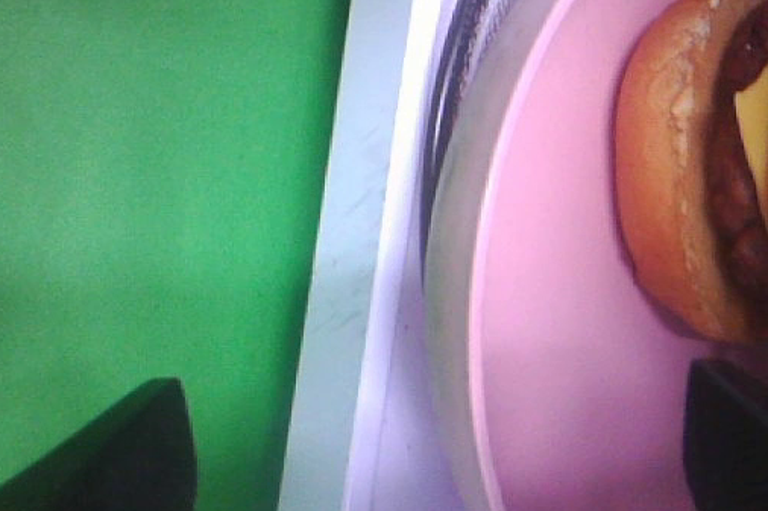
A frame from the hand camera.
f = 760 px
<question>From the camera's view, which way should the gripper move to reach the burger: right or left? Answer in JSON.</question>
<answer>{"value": "right"}</answer>
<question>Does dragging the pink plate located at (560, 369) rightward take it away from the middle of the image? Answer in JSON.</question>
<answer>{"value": "yes"}</answer>
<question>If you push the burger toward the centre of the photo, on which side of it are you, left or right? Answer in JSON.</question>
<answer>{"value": "right"}</answer>
